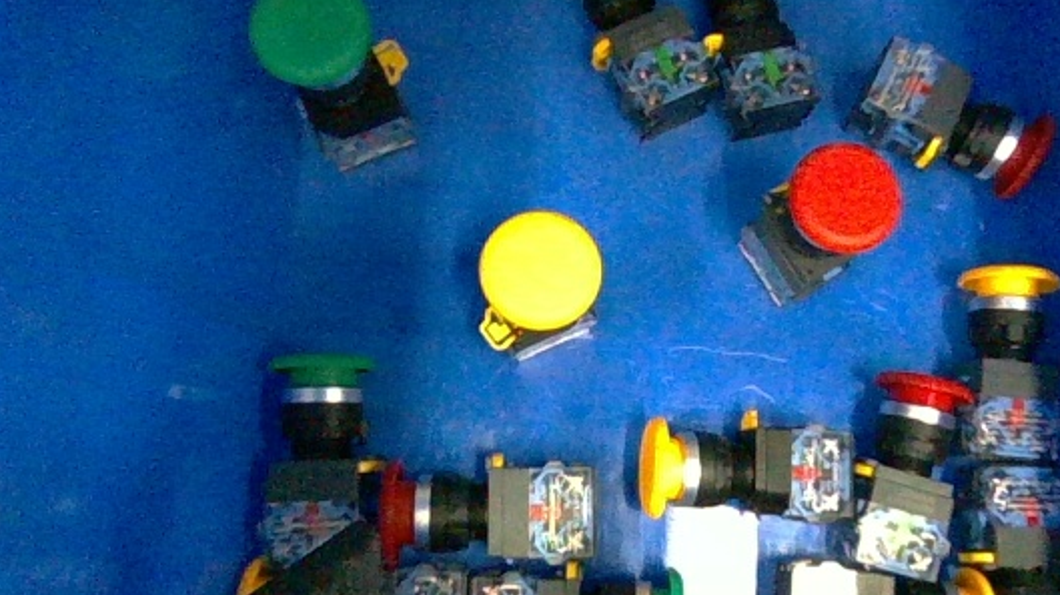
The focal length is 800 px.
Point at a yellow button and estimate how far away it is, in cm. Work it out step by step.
Pixel: (540, 265)
Endpoints: (477, 271), (604, 271)
Apparent size = 604 − 477 = 127 px
Real size ≈ 3.9 cm
Depth = focal length × real size / apparent size = 800 × 3.9 / 127 = 24.6 cm
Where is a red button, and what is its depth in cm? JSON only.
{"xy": [846, 199], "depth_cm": 26.1}
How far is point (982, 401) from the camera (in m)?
0.29
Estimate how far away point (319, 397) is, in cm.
27.0
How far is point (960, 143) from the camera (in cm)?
31.1
